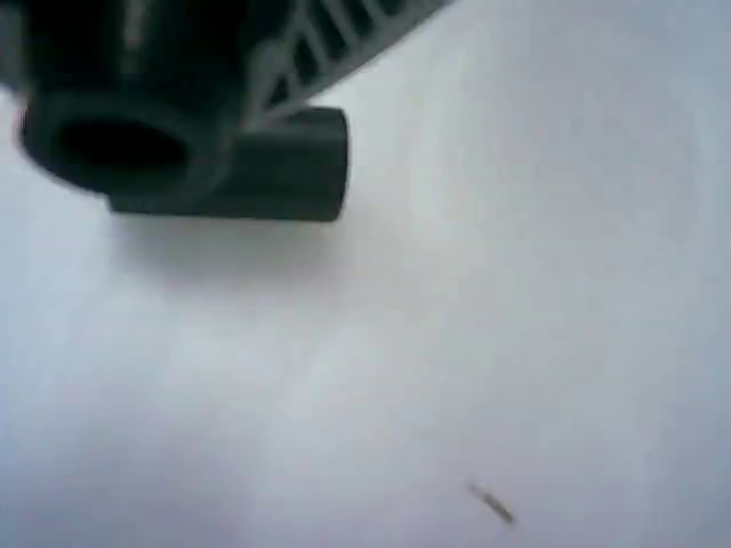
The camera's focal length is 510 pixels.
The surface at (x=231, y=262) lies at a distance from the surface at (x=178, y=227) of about 0.9 inches.
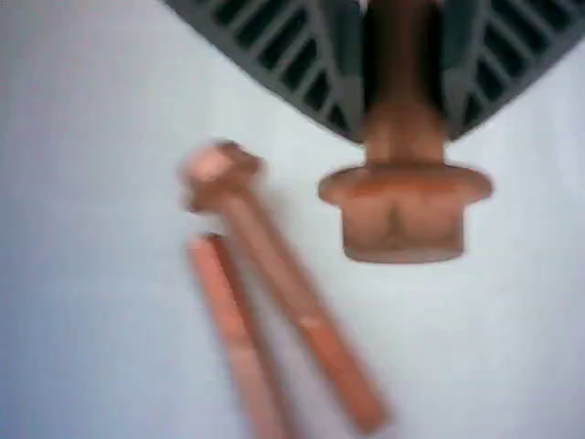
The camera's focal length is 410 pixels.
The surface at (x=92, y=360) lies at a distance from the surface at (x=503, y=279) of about 10.3 inches.
